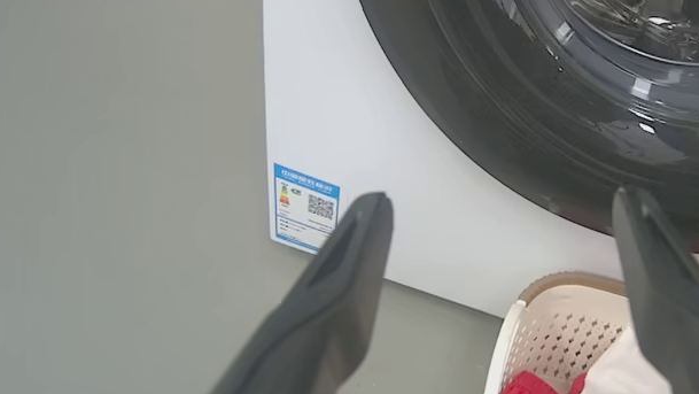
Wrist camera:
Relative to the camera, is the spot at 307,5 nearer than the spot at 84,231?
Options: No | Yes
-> Yes
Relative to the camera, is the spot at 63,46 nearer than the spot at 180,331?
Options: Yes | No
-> No
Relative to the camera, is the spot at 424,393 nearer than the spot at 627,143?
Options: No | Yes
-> No
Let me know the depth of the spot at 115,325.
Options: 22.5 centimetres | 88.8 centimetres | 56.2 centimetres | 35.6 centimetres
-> 56.2 centimetres
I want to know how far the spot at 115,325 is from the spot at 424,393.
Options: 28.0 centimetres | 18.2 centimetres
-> 28.0 centimetres
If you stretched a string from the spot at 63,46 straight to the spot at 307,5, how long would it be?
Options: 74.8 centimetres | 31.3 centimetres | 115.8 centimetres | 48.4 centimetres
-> 48.4 centimetres
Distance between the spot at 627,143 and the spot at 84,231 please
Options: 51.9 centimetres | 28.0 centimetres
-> 51.9 centimetres
